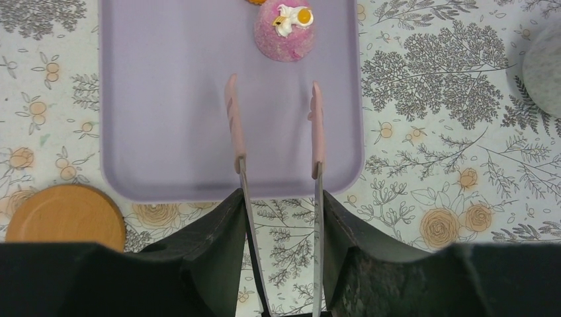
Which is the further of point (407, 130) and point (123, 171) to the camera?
point (407, 130)

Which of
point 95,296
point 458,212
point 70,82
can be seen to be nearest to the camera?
point 95,296

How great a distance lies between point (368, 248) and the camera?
0.241ft

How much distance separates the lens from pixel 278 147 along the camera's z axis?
0.256m

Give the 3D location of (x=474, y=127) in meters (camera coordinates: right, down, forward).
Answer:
(0.186, -0.033, 0.276)

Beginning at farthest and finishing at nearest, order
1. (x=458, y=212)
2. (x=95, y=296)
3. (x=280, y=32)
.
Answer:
(x=458, y=212) → (x=280, y=32) → (x=95, y=296)

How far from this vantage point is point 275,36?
23.0cm

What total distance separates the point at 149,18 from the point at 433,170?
29.4 cm

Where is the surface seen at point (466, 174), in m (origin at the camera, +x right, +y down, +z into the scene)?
(0.176, 0.012, 0.273)

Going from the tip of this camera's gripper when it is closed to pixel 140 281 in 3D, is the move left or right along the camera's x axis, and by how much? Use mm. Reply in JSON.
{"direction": "left", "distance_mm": 22}

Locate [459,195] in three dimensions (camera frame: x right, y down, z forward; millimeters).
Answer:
(169, 33, 272)

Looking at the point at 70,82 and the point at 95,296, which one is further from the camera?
the point at 70,82

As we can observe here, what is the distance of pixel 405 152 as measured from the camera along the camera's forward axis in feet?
0.881

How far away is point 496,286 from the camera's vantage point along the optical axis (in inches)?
1.23

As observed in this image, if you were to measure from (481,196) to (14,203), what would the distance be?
0.417 meters

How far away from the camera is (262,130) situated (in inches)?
10.04

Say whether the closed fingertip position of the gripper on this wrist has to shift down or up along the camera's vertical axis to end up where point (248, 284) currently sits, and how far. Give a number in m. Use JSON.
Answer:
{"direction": "down", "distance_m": 0.090}

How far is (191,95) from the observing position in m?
0.250

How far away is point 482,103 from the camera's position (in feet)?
0.912

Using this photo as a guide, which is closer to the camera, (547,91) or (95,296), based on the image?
(95,296)

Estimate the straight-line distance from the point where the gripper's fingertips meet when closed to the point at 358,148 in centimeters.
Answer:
13.2

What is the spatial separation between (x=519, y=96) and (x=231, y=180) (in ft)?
0.966

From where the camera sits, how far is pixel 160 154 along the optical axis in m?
0.246

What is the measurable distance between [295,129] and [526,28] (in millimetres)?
259

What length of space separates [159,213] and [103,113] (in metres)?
0.098

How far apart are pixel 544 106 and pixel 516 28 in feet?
0.283

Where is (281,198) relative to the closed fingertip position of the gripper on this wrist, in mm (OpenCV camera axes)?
(-1, 13, 96)
